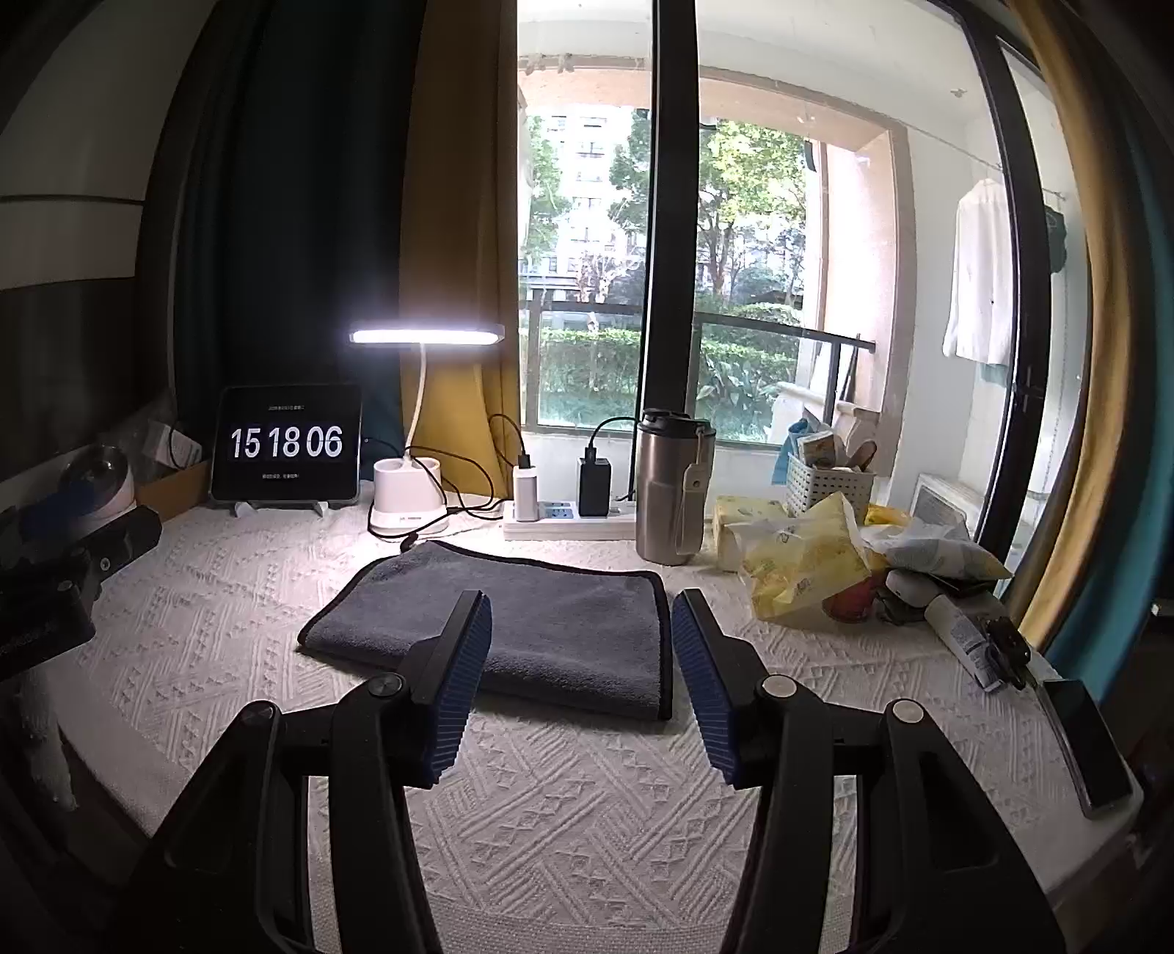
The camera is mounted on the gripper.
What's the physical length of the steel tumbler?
Along its longest axis, the steel tumbler measures 17.0 centimeters.

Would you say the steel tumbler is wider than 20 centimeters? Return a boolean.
False

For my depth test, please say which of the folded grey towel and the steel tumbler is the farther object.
From the camera's viewpoint, the farther of the folded grey towel and the steel tumbler is the steel tumbler.

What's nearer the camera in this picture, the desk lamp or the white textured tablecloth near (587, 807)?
Measured from the camera, the closer of the desk lamp and the white textured tablecloth is the white textured tablecloth.

